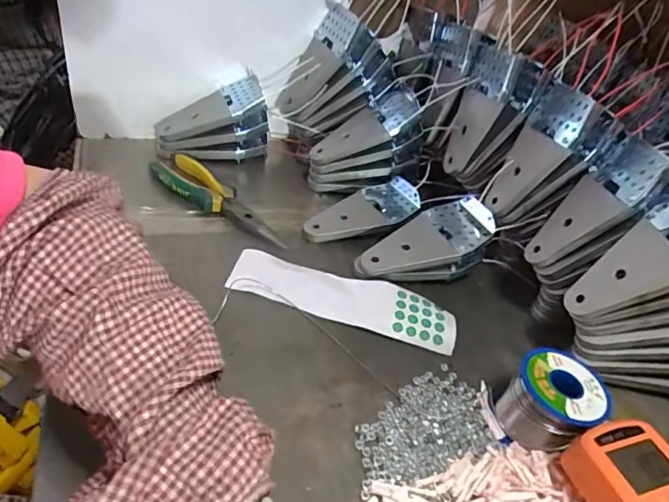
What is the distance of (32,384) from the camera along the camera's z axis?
105.0 centimetres

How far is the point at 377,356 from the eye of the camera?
17.05 inches

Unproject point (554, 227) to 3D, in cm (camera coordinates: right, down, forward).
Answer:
(21.2, -2.3, 48.3)

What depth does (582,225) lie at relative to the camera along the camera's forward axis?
0.458 m

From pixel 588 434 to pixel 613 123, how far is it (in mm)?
280

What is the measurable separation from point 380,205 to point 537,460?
0.316 meters

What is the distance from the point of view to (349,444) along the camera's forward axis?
366 millimetres

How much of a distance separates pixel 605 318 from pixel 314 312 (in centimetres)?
25.2

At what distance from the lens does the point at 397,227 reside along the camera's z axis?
0.534 metres

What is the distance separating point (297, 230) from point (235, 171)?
0.129 metres

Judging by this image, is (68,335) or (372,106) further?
(372,106)

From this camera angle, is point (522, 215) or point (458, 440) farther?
point (522, 215)

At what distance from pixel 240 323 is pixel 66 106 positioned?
0.365m

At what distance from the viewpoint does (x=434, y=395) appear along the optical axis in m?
0.415

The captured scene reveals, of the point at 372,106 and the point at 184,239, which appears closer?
the point at 184,239

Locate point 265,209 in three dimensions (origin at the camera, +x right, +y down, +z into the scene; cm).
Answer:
(-8.2, -4.8, 55.5)

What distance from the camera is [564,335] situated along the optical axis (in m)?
0.485

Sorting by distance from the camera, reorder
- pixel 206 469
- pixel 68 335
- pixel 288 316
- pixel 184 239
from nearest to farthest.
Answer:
pixel 206 469 < pixel 68 335 < pixel 288 316 < pixel 184 239

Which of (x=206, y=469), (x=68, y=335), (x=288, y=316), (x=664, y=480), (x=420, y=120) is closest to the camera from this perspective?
(x=206, y=469)

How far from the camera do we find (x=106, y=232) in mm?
225

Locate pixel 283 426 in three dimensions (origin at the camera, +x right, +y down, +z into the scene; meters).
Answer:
(-0.040, 0.136, 0.366)

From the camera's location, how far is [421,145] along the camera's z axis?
598 mm

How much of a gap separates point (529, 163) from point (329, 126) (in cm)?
24.7
